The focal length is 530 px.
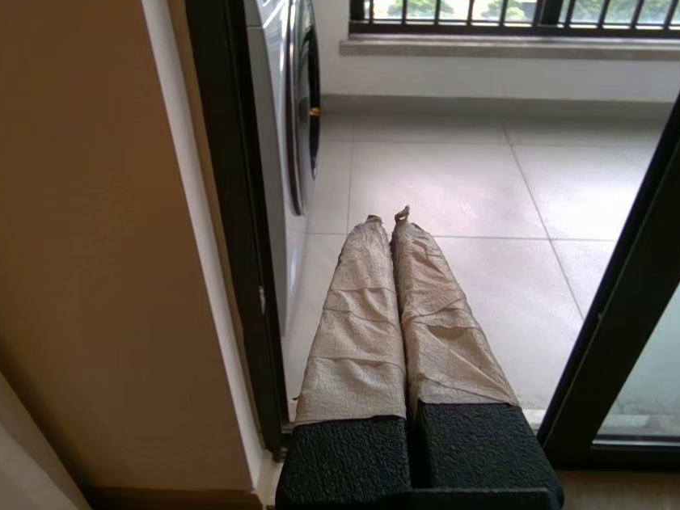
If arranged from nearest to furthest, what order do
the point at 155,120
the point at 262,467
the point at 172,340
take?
the point at 155,120, the point at 172,340, the point at 262,467

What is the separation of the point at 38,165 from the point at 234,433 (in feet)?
1.541

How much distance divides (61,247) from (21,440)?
1.067 ft

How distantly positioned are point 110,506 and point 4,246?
0.607 metres

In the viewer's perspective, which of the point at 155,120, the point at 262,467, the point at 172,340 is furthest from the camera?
the point at 262,467

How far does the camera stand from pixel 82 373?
72.2cm

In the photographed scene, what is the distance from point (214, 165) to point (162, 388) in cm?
33.1

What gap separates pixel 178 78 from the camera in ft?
1.651

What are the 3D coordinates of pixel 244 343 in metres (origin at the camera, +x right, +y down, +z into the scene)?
(-0.143, 0.132, 0.789)

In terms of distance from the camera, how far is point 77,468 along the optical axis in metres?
0.903

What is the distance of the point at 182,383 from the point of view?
0.715 meters

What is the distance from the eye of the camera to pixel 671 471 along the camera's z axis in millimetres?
963

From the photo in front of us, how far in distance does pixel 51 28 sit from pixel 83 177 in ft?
0.460

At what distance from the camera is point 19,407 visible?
0.709 m

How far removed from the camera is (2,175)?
20.59 inches

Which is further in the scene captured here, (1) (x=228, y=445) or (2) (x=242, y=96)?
(1) (x=228, y=445)

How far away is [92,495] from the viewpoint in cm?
94.9

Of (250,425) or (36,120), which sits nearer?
(36,120)

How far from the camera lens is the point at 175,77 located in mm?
491

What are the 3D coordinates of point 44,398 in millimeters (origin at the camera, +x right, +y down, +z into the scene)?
(-436, 213, 770)

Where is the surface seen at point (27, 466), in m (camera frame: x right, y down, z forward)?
(-0.435, 0.295, 0.723)

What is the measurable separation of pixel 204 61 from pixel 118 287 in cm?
27.3
